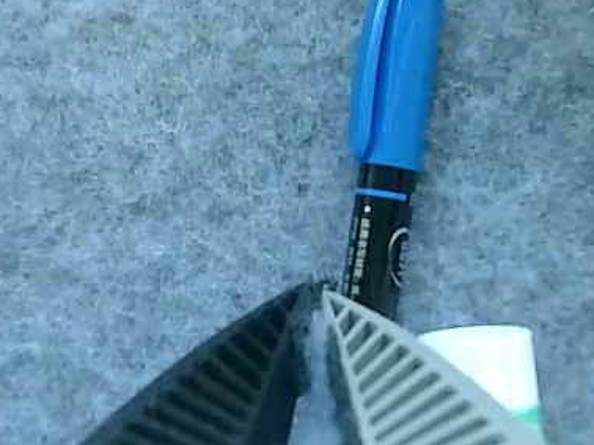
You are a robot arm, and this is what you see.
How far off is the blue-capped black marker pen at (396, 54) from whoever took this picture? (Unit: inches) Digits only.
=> 5.2
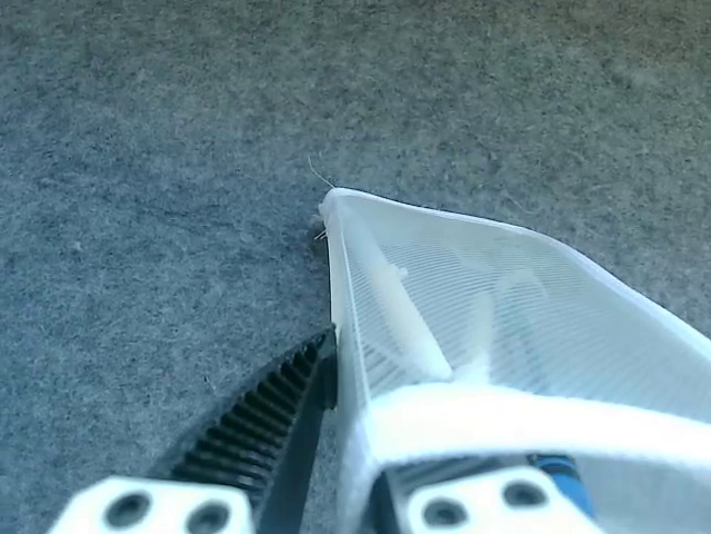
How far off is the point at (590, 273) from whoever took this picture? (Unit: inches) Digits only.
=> 11.0
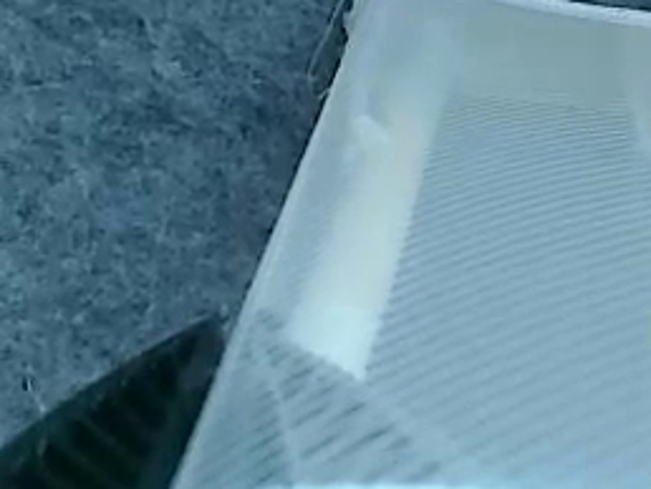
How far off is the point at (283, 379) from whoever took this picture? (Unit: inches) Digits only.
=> 5.0
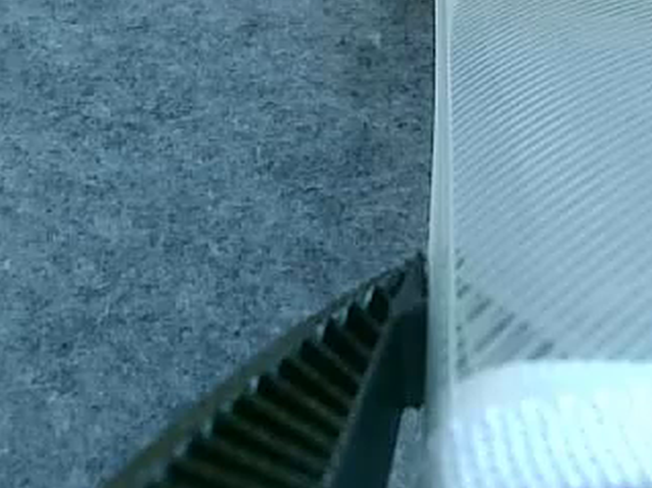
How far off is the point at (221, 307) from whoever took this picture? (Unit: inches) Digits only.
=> 8.5
